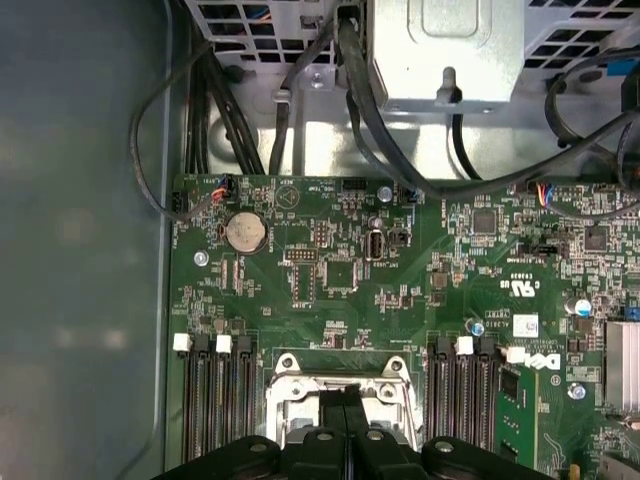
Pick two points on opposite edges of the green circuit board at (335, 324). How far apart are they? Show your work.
Physical size ≈ 22.5 cm
Edge pixels: (170, 320), (604, 331)
Size in pixels = sqrt((604 - 170)^2 + (331 - 320)^2) = 434 px
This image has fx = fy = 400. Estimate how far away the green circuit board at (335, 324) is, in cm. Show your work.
Distance from the camera = focal length * physical size / size in pixels = 400 * 22.5 / 434 = 20.7 cm
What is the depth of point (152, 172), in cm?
18.9
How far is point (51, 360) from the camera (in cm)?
12.1
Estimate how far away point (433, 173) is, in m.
0.220
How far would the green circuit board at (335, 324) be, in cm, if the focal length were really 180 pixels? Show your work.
Distance from the camera = focal length * physical size / size in pixels = 180 * 22.5 / 434 = 9.3 cm
